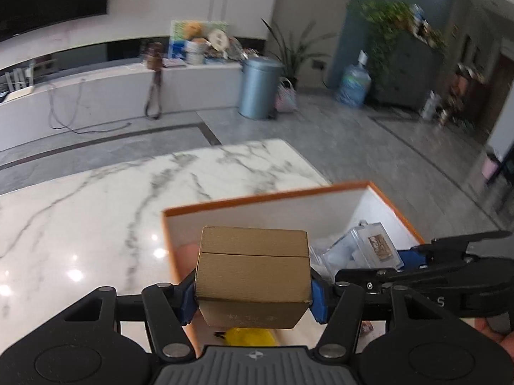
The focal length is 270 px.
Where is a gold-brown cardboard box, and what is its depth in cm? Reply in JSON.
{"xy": [252, 270], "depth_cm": 12.8}
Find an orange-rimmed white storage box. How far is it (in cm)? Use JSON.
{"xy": [268, 200], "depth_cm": 31.2}
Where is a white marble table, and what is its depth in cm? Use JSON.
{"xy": [59, 229], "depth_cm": 34.8}
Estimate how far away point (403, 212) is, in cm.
124.1
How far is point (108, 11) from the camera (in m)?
1.11
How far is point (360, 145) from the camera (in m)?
1.74
